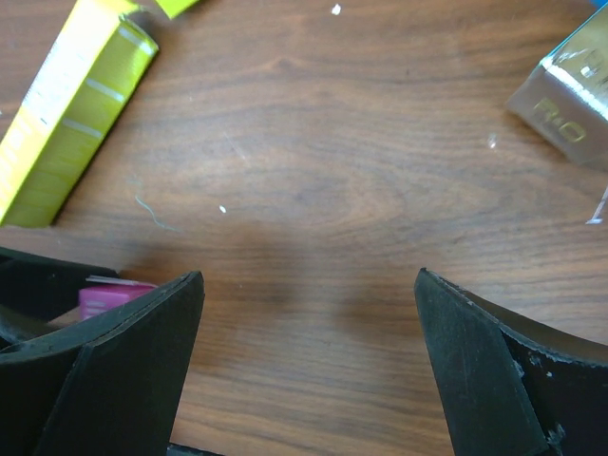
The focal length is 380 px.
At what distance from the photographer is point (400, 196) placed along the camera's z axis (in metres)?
0.215

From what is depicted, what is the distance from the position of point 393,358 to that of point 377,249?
64mm

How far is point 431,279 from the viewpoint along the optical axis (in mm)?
132

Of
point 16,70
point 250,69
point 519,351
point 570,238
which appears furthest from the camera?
point 16,70

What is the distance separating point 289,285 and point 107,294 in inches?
4.43

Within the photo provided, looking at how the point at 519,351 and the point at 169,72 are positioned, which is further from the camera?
the point at 169,72

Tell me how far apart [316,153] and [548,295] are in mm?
150

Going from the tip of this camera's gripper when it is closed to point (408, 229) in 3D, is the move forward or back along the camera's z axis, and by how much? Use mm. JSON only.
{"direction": "forward", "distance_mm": 64}

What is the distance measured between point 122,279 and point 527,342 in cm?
24.7

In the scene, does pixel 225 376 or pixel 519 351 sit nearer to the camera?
pixel 519 351

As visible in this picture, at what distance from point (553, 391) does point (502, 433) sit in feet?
0.081

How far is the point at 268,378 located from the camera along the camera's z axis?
236 mm

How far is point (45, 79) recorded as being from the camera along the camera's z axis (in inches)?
9.28

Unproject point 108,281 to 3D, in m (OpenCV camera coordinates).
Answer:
(-0.135, 0.032, 0.247)

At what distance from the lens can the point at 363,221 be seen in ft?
0.722

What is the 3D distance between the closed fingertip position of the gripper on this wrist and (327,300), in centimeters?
8.1

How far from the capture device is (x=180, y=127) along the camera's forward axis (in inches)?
9.86

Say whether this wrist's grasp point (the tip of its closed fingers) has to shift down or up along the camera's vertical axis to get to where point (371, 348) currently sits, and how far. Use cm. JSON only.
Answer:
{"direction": "down", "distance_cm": 4.9}

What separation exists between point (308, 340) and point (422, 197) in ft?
0.358

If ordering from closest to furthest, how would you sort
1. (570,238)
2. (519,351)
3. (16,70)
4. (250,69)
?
(519,351)
(570,238)
(250,69)
(16,70)

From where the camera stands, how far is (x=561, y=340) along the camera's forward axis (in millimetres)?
78

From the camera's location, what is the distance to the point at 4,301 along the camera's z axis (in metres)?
0.202

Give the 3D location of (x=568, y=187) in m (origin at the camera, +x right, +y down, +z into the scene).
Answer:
(0.134, -0.024, 0.193)

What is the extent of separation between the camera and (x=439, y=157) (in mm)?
209

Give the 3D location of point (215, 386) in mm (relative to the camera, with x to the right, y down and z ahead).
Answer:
(-64, 101, 246)

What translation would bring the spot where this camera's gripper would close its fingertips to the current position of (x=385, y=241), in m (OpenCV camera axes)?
(0.044, -0.013, 0.068)

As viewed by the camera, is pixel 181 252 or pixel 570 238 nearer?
pixel 570 238
